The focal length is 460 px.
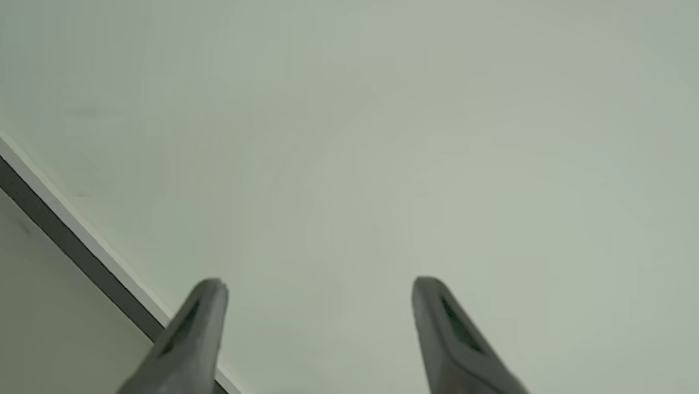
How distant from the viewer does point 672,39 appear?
0.607 meters

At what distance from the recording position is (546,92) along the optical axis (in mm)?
626

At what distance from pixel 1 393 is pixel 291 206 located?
441 mm

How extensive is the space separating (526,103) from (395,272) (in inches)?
11.75

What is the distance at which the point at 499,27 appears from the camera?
0.592 metres

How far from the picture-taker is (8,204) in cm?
63.1

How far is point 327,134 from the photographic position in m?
0.632

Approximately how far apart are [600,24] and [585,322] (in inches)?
18.36

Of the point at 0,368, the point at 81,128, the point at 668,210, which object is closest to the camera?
the point at 0,368

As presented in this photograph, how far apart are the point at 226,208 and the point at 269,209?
0.206 feet

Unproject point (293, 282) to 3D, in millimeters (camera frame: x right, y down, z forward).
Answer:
(-89, 138, 727)

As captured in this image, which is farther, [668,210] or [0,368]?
[668,210]

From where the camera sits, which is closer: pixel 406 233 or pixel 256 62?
pixel 256 62

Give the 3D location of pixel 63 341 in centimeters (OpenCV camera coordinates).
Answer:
(-40.9, 20.5, 60.2)

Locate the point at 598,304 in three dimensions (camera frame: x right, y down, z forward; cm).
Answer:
(40.8, 17.8, 76.9)

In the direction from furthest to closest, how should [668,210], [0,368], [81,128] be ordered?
[668,210] > [81,128] > [0,368]

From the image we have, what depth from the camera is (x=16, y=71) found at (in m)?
0.574

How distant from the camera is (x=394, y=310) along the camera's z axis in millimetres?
758

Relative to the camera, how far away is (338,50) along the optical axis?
0.591 meters

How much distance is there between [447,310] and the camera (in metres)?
0.090

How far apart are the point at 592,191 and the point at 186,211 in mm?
587

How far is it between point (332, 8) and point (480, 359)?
55.5 centimetres
